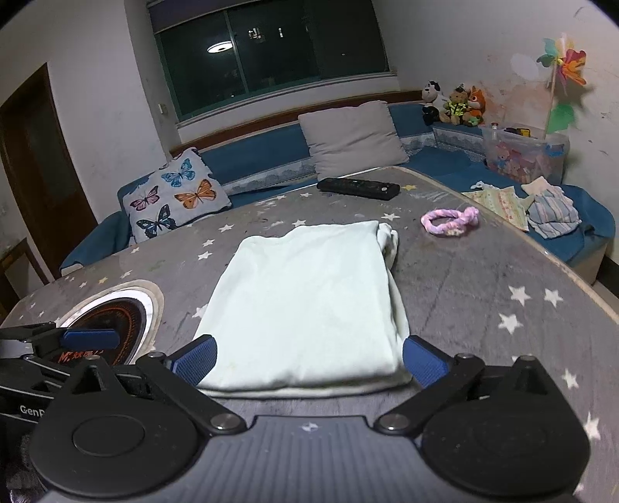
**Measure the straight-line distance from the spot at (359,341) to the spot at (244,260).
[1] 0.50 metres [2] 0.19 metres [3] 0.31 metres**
[2] 0.19 metres

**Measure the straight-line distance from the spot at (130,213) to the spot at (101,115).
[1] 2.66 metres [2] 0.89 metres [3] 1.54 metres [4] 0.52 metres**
[2] 0.89 metres

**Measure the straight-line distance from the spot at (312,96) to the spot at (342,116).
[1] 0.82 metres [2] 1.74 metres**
[1] 0.82 metres

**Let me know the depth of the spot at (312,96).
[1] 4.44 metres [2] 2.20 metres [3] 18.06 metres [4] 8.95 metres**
[2] 2.20 metres

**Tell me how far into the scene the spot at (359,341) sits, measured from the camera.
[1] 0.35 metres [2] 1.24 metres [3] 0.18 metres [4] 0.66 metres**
[3] 0.18 metres

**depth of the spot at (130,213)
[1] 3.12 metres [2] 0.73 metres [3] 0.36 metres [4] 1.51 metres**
[4] 1.51 metres

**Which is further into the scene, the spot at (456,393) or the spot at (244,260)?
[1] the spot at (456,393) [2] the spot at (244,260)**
[2] the spot at (244,260)

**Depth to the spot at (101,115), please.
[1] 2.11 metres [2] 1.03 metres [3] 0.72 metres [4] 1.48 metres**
[4] 1.48 metres

